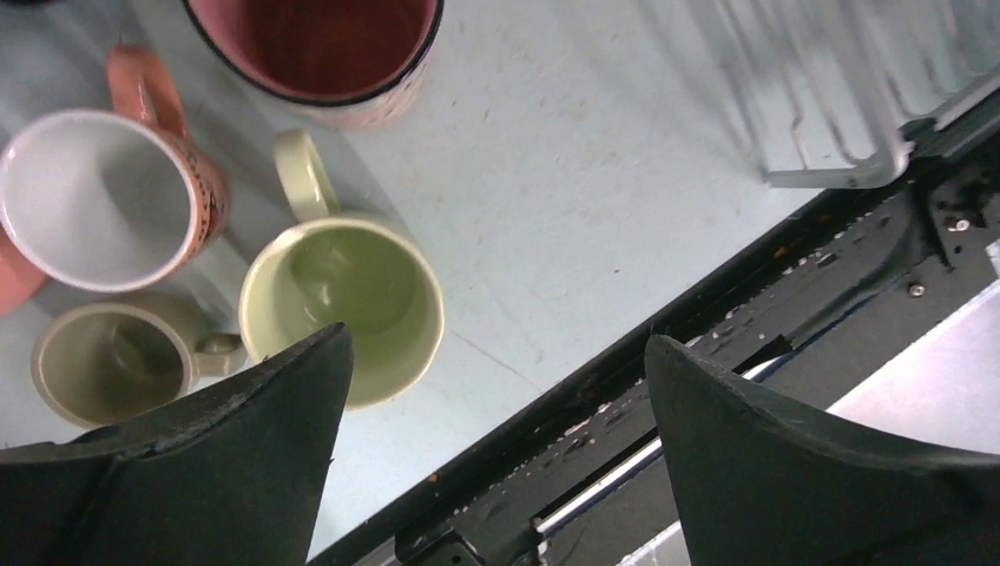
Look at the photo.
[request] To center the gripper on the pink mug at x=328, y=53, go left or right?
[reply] Left
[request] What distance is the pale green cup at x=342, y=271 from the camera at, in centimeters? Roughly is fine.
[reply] Approx. 30cm
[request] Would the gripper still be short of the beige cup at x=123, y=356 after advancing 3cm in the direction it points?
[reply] Yes
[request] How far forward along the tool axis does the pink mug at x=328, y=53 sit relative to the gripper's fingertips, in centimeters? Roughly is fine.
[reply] Approx. 19cm
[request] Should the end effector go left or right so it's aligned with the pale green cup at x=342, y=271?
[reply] Left
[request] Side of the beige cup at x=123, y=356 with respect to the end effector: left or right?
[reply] Left
